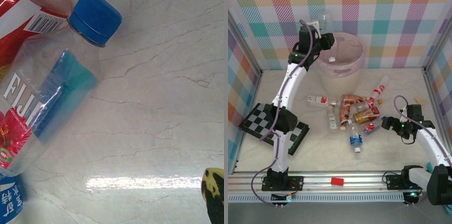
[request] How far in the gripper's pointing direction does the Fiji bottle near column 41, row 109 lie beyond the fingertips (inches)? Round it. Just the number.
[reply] 2
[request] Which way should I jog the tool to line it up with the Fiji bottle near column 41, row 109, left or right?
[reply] left
